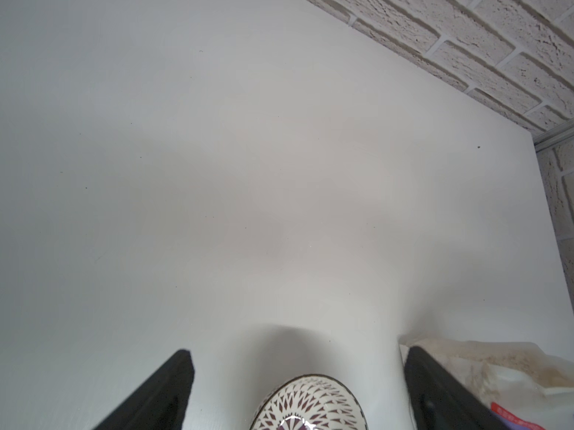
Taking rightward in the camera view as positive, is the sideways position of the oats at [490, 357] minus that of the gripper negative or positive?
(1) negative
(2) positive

2

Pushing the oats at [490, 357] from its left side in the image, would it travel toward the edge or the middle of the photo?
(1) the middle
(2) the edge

2

